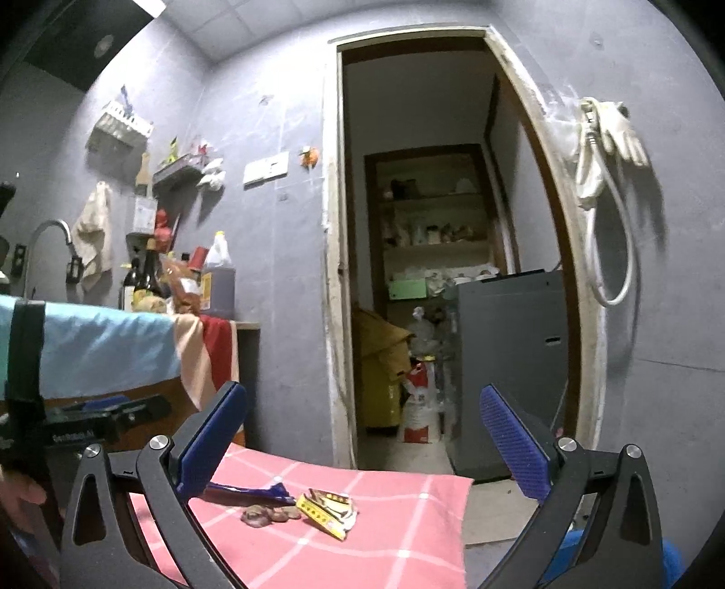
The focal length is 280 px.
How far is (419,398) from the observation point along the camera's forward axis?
149.7cm

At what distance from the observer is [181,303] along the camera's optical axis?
25.93 inches

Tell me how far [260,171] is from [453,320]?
911mm

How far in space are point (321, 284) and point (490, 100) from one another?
5.600 ft

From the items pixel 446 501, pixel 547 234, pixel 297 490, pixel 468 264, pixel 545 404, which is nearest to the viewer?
pixel 446 501

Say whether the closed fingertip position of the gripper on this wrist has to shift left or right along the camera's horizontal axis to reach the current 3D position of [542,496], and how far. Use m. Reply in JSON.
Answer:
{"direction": "right", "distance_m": 0.053}

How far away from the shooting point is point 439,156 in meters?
1.971

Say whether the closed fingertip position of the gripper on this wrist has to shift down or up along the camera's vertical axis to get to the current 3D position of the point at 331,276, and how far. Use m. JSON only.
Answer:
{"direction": "up", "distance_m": 0.106}

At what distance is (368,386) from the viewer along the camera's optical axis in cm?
161.2

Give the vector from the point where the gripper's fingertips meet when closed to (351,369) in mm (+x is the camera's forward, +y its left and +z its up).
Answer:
(620, 23, -148)

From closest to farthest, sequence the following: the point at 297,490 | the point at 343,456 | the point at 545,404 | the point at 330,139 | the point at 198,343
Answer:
the point at 297,490 < the point at 198,343 < the point at 343,456 < the point at 330,139 < the point at 545,404

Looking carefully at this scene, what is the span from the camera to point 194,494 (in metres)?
0.059

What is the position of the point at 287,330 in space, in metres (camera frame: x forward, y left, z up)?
(0.749, 0.201, -0.080)

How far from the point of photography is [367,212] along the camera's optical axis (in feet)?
6.597

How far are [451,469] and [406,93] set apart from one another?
2128 millimetres

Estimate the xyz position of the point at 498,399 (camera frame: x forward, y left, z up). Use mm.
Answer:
(94, -54, -38)

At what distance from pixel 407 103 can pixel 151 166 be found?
1.544 metres

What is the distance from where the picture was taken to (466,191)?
1857 mm

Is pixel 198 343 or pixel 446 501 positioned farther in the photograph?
pixel 198 343

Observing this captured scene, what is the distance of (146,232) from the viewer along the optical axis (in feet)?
2.581

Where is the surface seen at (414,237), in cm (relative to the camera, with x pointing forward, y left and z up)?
(197.8, -39.9, 47.1)

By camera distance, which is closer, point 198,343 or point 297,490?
point 297,490

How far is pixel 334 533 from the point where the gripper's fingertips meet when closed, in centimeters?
22.1

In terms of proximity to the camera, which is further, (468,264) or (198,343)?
(468,264)

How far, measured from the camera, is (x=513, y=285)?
949mm

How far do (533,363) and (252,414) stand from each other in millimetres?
1013

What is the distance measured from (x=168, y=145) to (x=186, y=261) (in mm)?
640
